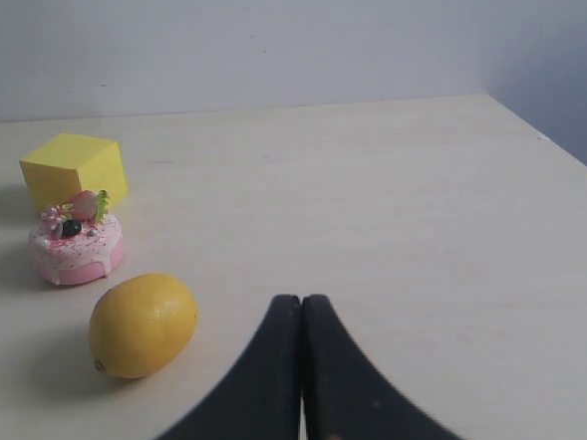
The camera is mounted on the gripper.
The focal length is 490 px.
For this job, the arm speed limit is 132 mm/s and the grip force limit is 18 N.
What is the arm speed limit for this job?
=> The arm speed limit is 132 mm/s.
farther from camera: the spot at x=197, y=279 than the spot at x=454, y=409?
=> Yep
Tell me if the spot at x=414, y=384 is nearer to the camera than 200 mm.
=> Nope
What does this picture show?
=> A pale tabletop with a yellow block, a pink toy-like cake with decorations on top and a rounded yellow-orange object on the left, and a dark pointed gripper at the bottom edge.
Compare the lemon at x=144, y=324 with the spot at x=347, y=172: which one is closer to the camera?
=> The lemon at x=144, y=324
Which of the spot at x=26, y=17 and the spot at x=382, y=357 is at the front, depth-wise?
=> The spot at x=382, y=357
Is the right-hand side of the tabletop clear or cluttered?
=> The right-hand side of the tabletop is clear.
